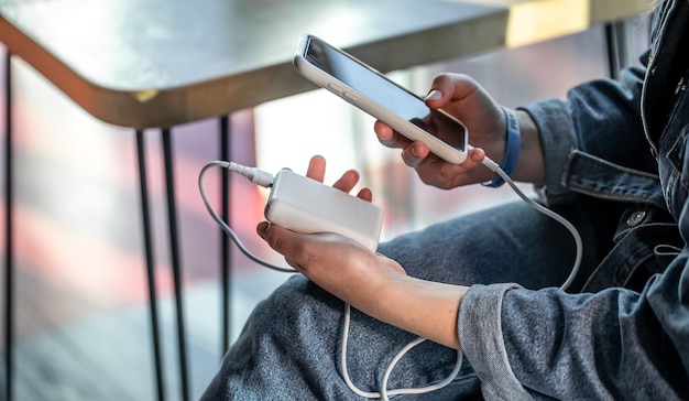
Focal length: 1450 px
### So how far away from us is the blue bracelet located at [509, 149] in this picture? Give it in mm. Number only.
1162

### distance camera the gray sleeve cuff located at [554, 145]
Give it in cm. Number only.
116.9

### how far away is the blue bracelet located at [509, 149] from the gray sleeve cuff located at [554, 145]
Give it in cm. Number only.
3.8

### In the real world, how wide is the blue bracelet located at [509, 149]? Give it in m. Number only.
0.011

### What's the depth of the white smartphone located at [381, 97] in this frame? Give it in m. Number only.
1.072

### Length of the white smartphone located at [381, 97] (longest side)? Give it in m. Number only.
0.145

